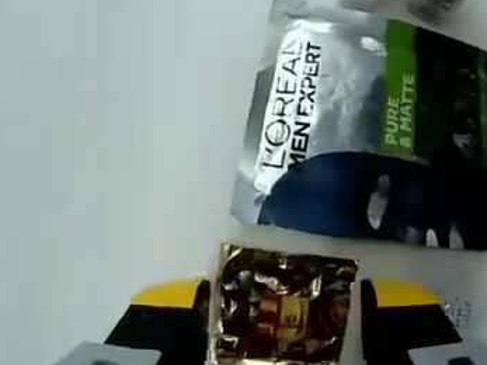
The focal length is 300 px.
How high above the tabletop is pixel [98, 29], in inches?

0.0

